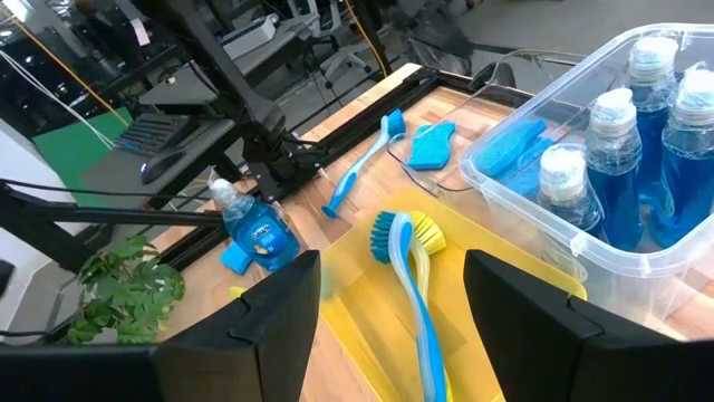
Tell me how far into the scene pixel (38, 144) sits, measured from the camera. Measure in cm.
306.4 cm
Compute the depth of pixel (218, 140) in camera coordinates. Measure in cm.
95.0 cm
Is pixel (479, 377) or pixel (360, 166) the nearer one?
pixel (479, 377)
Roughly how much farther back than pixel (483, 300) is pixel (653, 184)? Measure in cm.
26.0 cm
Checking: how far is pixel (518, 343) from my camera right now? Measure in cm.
7.7 cm
